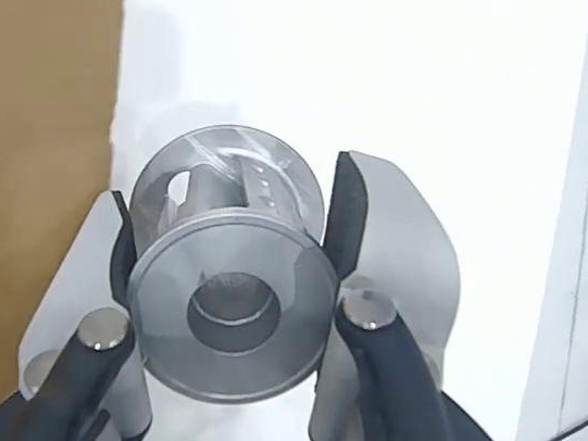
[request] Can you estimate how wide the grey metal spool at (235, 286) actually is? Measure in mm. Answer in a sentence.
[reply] The width of the grey metal spool at (235, 286) is 37mm.
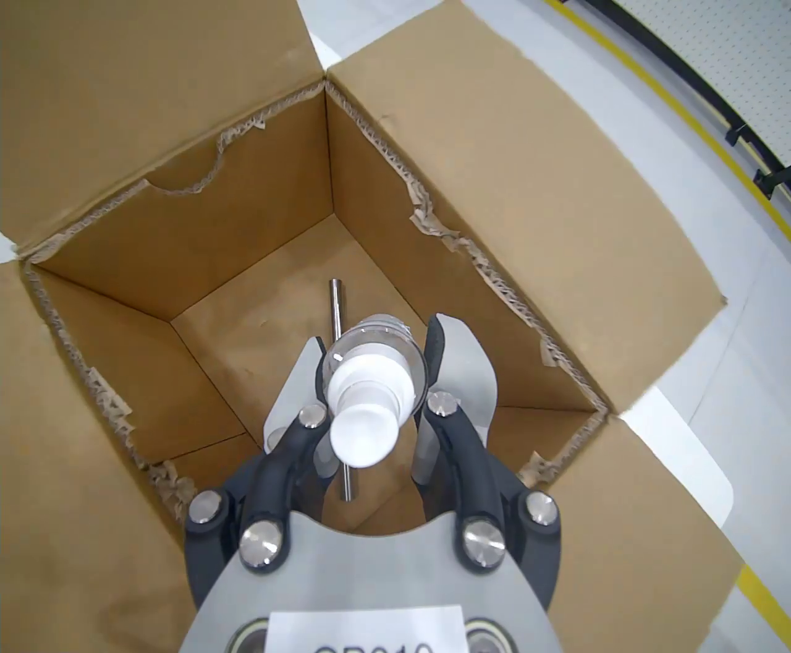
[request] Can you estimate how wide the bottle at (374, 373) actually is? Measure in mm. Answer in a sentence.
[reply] The width of the bottle at (374, 373) is 33mm.
